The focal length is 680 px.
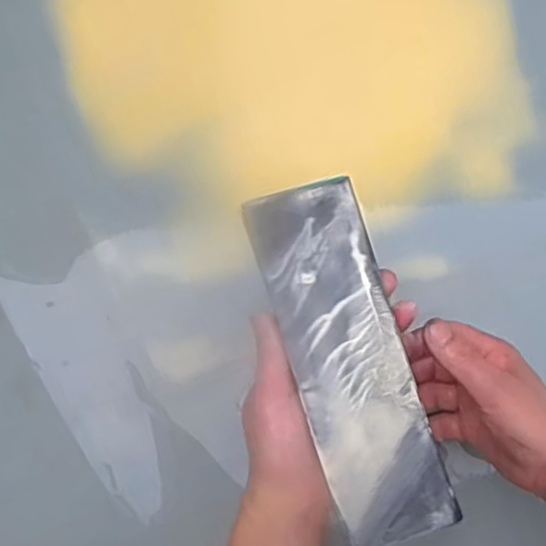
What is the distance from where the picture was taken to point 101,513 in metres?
0.577

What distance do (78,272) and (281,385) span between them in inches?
9.95

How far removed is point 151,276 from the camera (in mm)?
595

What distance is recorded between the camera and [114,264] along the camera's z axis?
23.61 inches

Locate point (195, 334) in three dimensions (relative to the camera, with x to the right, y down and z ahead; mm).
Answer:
(-63, 54, 579)

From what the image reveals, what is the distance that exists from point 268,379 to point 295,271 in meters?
0.070

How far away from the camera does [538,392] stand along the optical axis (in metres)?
0.418

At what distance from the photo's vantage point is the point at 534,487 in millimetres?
420

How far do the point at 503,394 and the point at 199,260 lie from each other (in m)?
0.293

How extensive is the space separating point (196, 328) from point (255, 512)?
0.205 m

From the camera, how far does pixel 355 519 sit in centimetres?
39.4

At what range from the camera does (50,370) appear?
58.7 cm

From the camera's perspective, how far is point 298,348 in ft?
1.381

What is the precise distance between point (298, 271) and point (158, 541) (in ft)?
0.899

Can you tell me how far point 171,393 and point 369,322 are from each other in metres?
0.213

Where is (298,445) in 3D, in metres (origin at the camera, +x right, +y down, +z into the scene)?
(0.016, 0.107, 0.411)

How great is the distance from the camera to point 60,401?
0.591 metres

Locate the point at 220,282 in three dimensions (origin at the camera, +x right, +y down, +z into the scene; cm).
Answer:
(-4.3, 1.2, 59.7)
